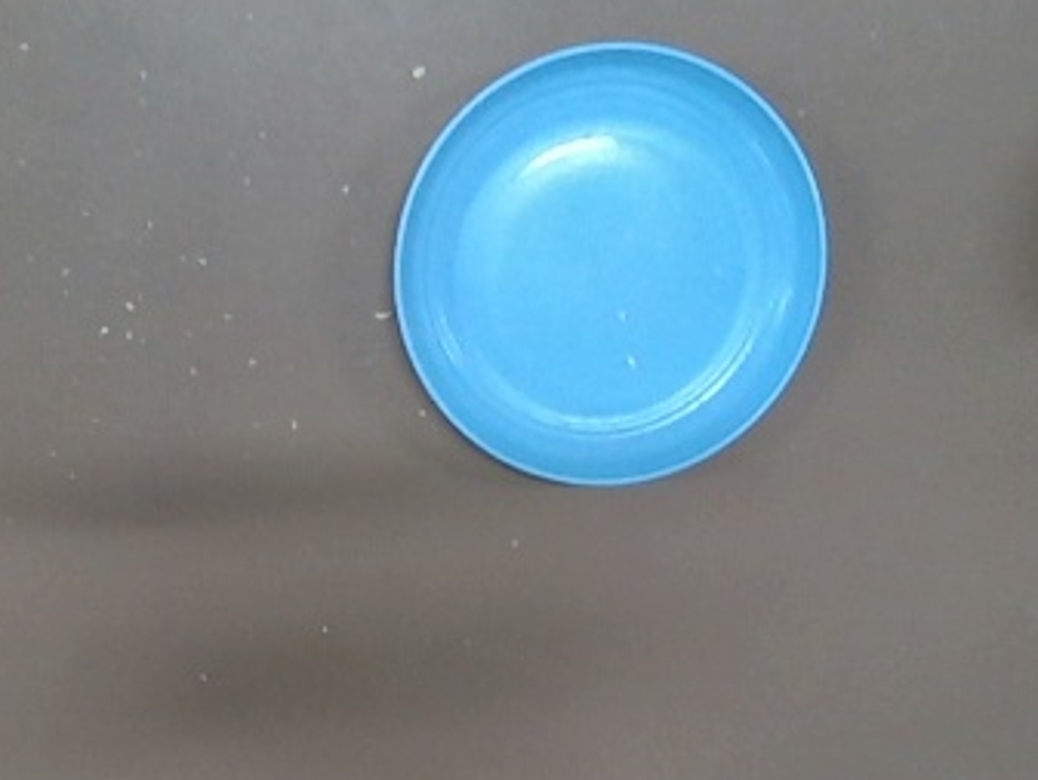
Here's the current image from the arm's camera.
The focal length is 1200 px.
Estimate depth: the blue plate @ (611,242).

About 22.0 in

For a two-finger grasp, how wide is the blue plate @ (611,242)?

About 7.8 in

